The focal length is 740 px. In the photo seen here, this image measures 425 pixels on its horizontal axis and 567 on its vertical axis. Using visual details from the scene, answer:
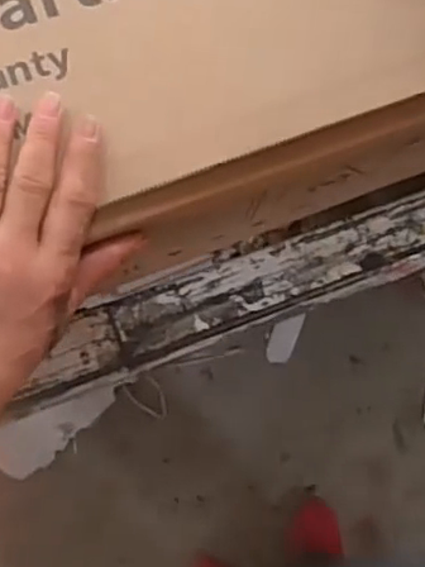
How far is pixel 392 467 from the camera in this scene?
1338mm

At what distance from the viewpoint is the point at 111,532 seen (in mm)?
1286

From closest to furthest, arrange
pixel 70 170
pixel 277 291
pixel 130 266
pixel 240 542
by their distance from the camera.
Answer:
pixel 70 170 → pixel 130 266 → pixel 277 291 → pixel 240 542

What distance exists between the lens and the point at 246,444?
4.405ft

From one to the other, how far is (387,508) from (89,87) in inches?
43.72

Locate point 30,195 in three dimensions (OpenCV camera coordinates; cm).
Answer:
(-8.9, -4.3, 35.5)

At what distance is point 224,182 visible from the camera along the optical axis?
392 millimetres

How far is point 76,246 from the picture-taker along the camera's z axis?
362 mm

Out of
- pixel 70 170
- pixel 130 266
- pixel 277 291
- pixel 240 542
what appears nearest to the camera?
pixel 70 170

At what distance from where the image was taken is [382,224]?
0.58 meters

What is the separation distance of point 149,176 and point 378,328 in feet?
3.51

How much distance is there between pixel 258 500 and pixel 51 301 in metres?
1.04

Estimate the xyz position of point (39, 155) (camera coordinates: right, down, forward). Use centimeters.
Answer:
(-8.6, -6.4, 35.9)

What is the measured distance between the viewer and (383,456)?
4.400ft

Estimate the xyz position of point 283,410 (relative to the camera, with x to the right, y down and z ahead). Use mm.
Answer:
(126, 221, 1353)

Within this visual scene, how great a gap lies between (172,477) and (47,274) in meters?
1.02

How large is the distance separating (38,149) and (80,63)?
62 mm

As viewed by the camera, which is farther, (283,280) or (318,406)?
(318,406)

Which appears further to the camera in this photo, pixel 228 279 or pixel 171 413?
pixel 171 413

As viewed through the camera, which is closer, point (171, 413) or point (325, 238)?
point (325, 238)

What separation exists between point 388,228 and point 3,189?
1.070 ft

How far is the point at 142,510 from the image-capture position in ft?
4.26

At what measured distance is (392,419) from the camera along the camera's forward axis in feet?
4.46
